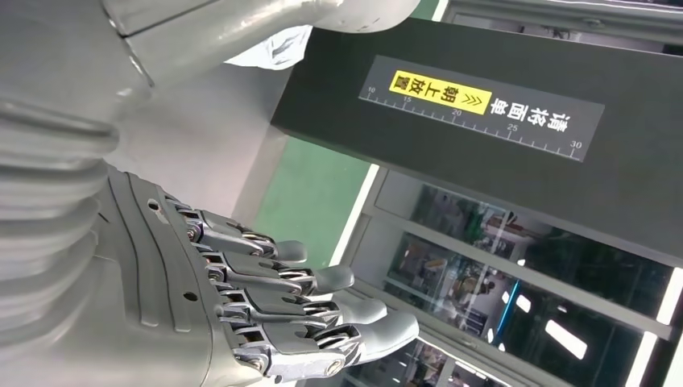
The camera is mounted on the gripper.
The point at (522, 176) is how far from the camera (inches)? I'd estimate 11.1in.
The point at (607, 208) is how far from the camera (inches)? I'd estimate 10.1in.
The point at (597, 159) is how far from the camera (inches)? I'd estimate 10.4in.
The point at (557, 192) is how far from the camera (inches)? I'd estimate 10.7in.
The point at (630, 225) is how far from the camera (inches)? I'd estimate 9.9in.
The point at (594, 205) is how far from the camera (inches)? I'd estimate 10.3in.
